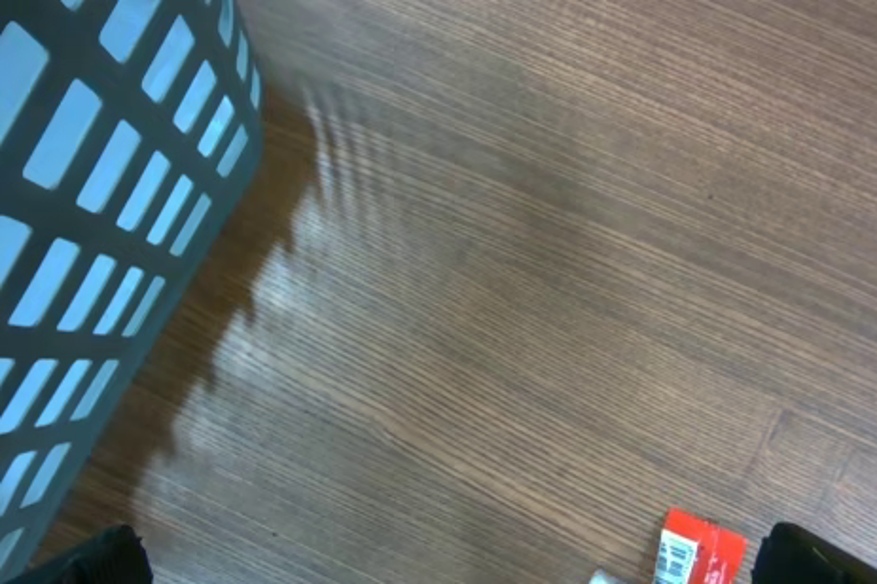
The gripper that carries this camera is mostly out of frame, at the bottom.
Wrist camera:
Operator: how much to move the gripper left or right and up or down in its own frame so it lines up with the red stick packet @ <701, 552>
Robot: Right by 10.9 cm and down by 13.1 cm.
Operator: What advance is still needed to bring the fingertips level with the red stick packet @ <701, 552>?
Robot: 13.3 cm.
